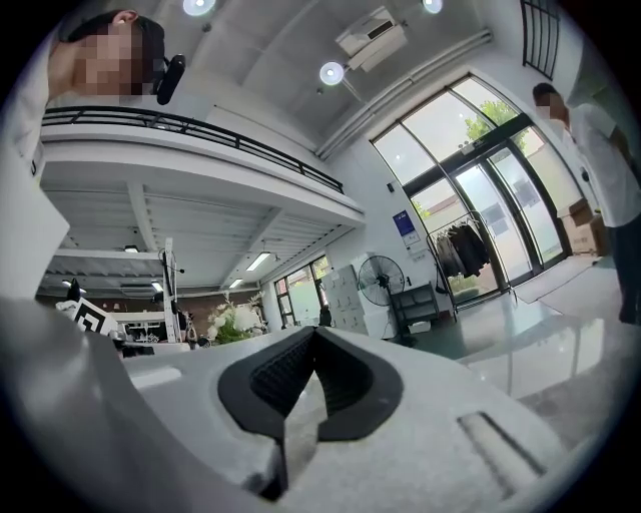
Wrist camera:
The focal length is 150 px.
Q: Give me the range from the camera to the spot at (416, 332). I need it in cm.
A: Maybe 210.7 centimetres.
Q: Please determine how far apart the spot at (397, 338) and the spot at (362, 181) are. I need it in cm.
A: Around 343.8 centimetres, point to point.
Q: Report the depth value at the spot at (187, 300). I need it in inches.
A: Around 182.5 inches.
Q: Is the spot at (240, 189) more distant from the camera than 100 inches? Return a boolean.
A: False
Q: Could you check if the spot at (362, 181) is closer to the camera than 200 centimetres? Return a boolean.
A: False
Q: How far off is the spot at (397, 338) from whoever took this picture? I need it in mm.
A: 2180 millimetres, roughly.
